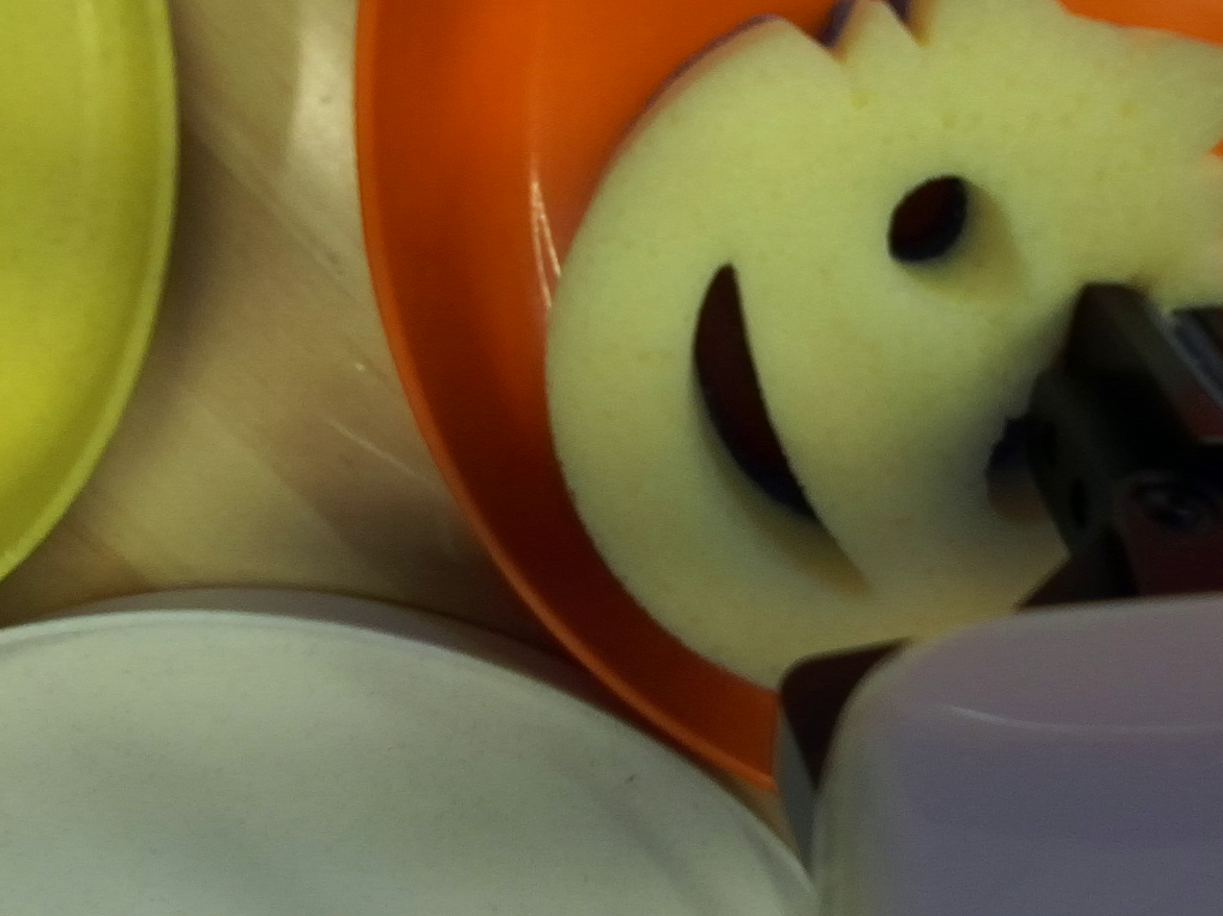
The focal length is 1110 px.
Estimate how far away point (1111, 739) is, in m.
0.070
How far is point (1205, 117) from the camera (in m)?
0.144
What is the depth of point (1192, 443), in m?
0.117
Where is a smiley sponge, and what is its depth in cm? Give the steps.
Pixel: (877, 191)
Edges: (659, 621), (1069, 14)
Size in the image = √((1069 - 659)² + (621 - 14)²) = 732 px
True size ≈ 10.3 cm
Depth = focal length × true size / size in the image = 1110 × 10.3 / 732 = 15.6 cm
